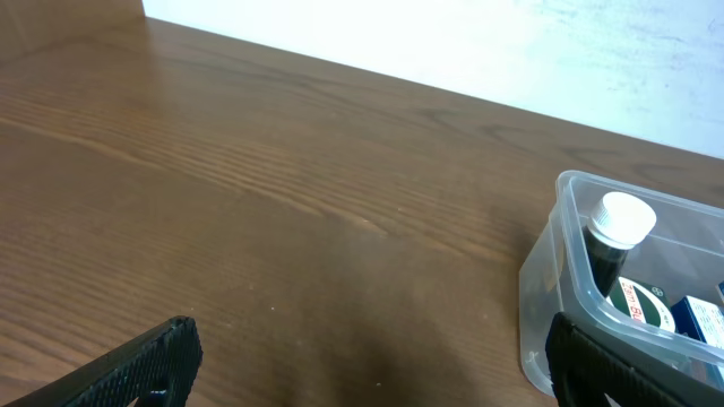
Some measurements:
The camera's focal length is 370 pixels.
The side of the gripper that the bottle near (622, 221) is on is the right.
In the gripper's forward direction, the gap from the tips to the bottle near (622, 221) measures 4 inches.
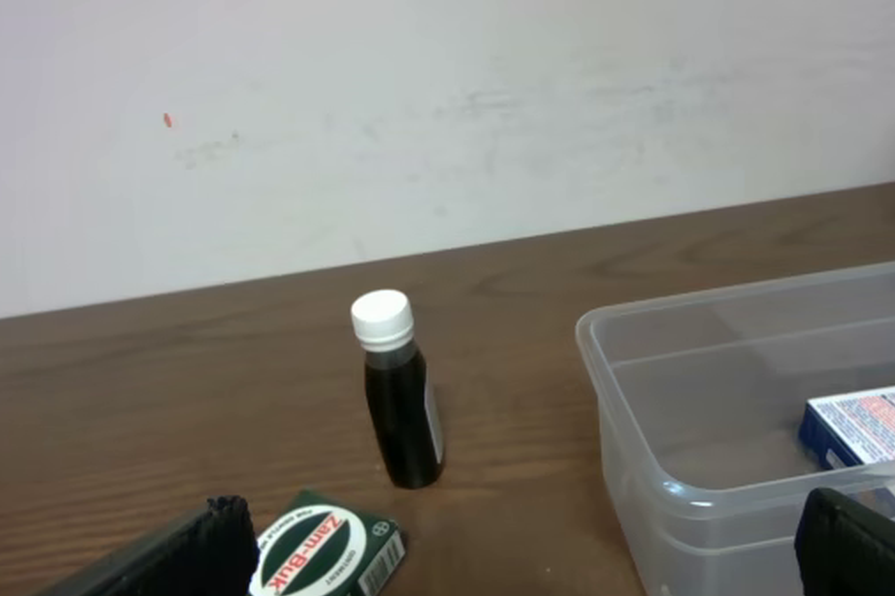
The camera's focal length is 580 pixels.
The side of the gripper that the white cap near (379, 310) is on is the left.
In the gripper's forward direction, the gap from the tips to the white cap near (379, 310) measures 8 inches.
